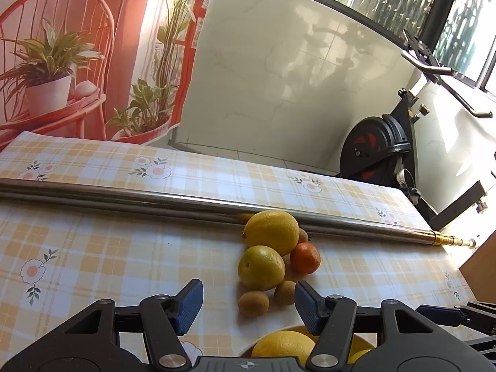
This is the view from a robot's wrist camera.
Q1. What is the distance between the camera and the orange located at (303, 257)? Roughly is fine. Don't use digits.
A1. twenty-nine centimetres

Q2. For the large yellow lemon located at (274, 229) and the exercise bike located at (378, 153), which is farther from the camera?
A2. the exercise bike

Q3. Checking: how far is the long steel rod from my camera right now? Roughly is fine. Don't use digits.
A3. twenty-six centimetres

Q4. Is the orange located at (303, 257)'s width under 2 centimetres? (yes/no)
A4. no

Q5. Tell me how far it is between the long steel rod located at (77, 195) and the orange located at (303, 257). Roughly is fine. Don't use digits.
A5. twenty-eight centimetres

